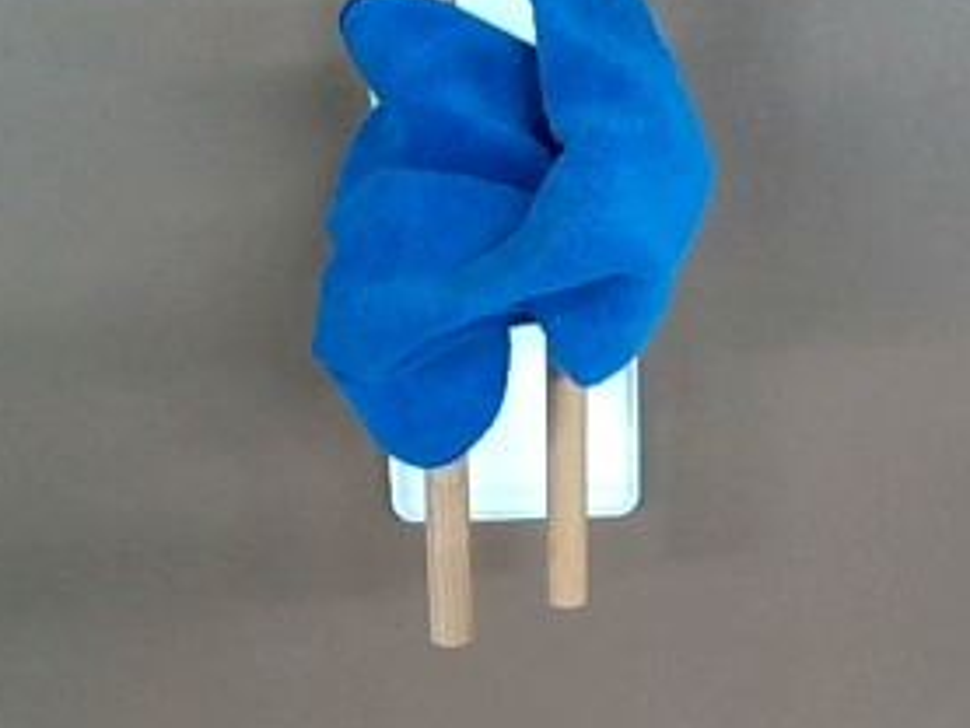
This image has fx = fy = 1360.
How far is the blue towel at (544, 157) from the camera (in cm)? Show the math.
Actual size ≈ 12.0 cm
Opposite edges: (327, 266), (684, 88)
Apparent size = √((684 − 327)² + (266 − 88)²) = 399 px
Depth = focal length × actual size / apparent size = 1360 × 12.0 / 399 = 40.9 cm
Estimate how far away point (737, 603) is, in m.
0.606
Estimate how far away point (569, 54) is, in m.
0.402
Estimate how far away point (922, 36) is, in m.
0.554
